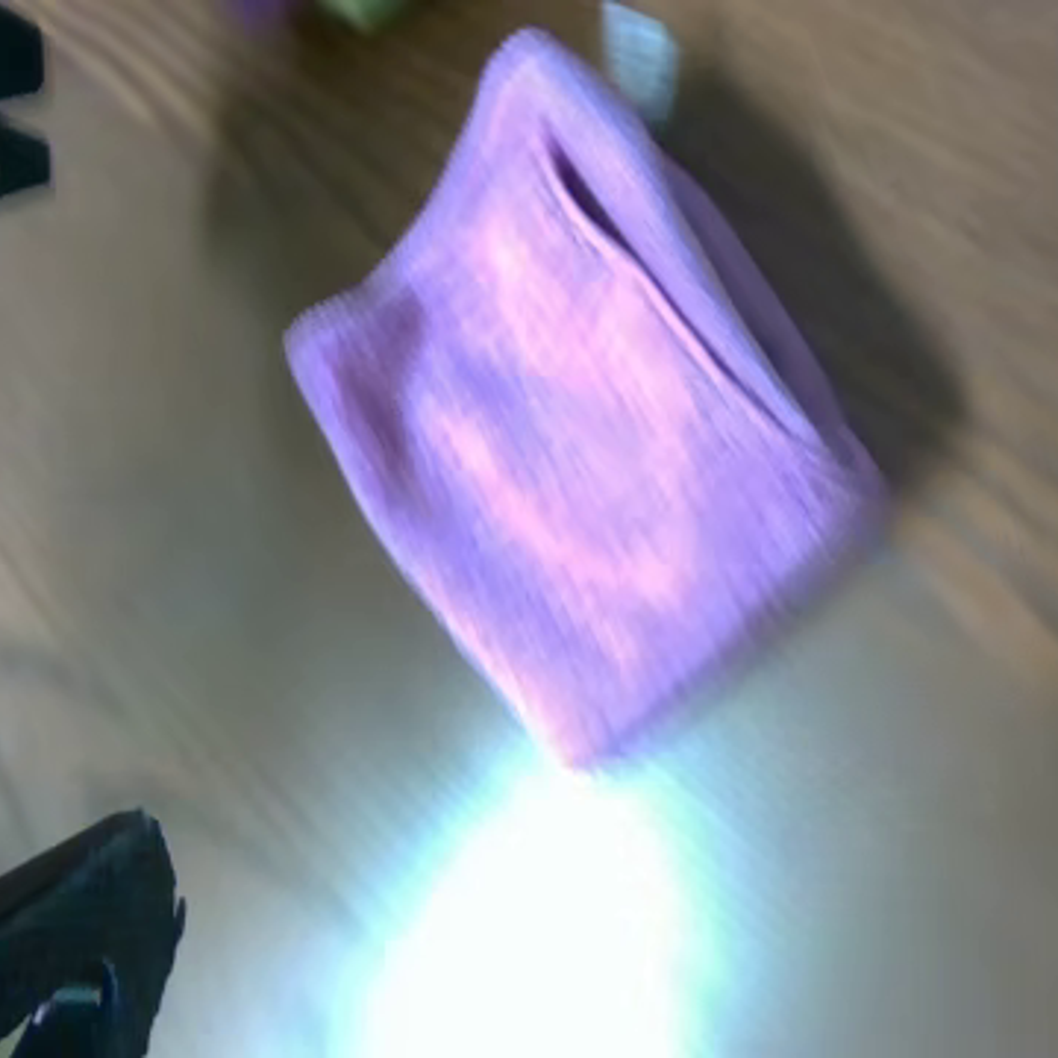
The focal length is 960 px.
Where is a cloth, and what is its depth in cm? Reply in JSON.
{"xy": [615, 483], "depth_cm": 22.8}
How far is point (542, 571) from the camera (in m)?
0.247
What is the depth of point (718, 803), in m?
0.262
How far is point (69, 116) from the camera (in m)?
0.379
